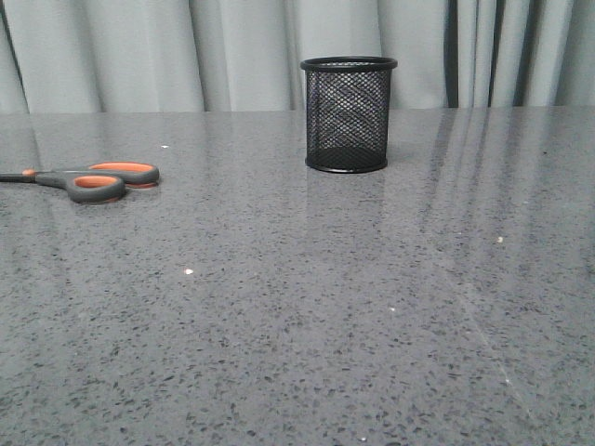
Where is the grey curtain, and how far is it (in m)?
(115, 55), 0.715 m
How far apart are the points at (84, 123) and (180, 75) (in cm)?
17.0
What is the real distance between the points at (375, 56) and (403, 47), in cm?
7.5
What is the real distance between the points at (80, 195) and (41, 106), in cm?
42.6
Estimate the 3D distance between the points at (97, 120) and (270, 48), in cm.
28.9
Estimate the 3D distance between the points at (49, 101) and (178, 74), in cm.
20.1
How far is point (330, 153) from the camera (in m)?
0.423
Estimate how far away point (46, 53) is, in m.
0.667
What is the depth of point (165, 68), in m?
0.676
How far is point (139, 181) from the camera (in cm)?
38.9
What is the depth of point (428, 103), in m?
0.739
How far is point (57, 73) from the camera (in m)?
0.677
